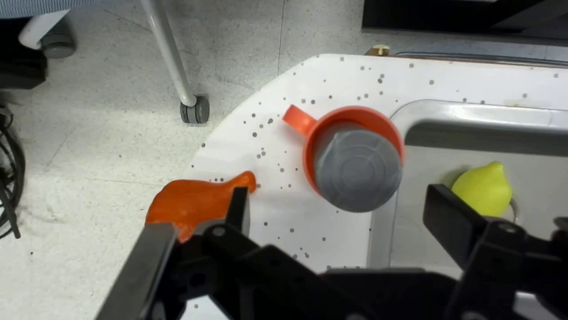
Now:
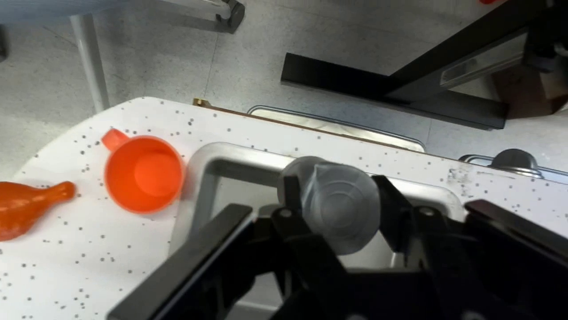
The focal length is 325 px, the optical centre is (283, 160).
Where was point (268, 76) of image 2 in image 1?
[346, 26]
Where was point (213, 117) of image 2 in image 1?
[409, 67]
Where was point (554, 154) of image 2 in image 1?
out of view
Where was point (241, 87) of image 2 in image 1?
[317, 43]
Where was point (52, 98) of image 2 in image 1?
[126, 84]
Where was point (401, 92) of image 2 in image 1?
[514, 20]
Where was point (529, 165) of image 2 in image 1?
out of view
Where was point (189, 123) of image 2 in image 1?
[379, 81]
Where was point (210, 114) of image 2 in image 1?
[405, 65]
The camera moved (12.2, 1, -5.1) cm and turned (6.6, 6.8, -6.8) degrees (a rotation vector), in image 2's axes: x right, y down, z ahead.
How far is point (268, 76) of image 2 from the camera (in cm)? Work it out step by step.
Match in image 1: (346, 26)
Lens distortion: small
Corrected for the turn = (346, 26) rotated by (-6.6, -6.8, 6.8) degrees = (317, 75)
Parallax in x = 317 − 268 = 49 px
Pixels from centre = 317 − 283 = 34 px
Depth = (focal length × move right − pixels from centre × move ahead) / parallax = (325 × 12.2 − 34 × (-5.1)) / 49 = (3965 − (-173.4)) / 49 = 4138.4 / 49 = 84.5 cm
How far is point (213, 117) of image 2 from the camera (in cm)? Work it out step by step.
Match in image 1: (409, 67)
Lens distortion: small
Corrected for the turn = (409, 67) rotated by (-6.6, -6.8, 6.8) degrees = (371, 121)
Parallax in x = 371 − 213 = 158 px
Pixels from centre = 371 − 283 = 88 px
Depth = (focal length × move right − pixels from centre × move ahead) / parallax = (325 × 12.2 − 88 × (-5.1)) / 158 = (3965 − (-448.8)) / 158 = 4413.8 / 158 = 27.9 cm
